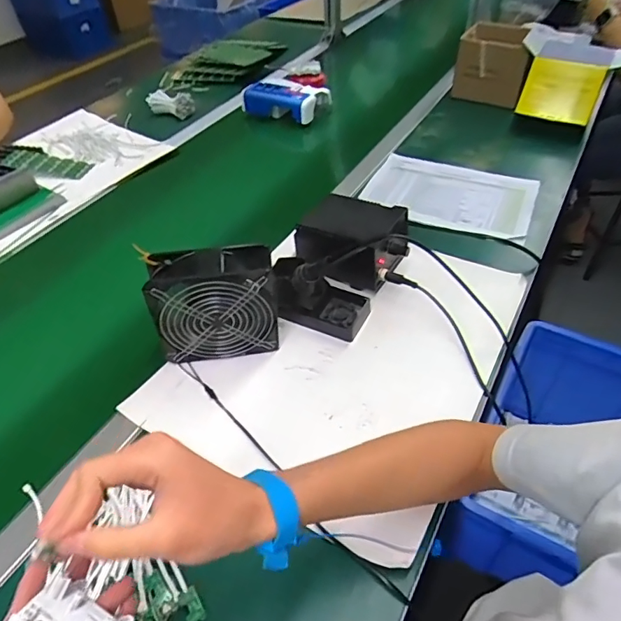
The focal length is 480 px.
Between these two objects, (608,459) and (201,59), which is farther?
(201,59)

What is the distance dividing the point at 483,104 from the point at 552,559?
89.7 cm

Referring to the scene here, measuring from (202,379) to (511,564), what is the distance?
487 mm

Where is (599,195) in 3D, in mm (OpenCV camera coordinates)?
(898, -357, 1491)

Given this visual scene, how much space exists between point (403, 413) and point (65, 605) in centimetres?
38.8

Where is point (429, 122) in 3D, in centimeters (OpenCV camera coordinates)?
(25.3, -40.1, 102.1)

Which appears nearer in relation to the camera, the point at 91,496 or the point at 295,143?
the point at 91,496

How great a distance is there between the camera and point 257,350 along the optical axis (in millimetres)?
645

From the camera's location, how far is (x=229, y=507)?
1.019 ft

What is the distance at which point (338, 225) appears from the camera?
74.1 centimetres

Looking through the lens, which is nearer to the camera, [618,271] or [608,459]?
[608,459]

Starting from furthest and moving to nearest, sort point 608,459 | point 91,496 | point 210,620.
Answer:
point 210,620
point 608,459
point 91,496

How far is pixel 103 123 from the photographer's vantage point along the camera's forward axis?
1129 millimetres

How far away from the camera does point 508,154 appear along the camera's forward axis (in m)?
0.950

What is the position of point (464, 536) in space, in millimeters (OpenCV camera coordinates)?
(218, 320, 679)

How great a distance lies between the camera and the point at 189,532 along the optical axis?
294 millimetres

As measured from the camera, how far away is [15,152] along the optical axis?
1019 mm

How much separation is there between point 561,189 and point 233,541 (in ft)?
2.623

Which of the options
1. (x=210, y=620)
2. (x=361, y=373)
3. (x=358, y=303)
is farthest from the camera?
(x=358, y=303)

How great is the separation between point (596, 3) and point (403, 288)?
104.4 cm

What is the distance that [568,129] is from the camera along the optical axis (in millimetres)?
920

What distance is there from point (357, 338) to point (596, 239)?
4.057ft

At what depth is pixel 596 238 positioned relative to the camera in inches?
59.70
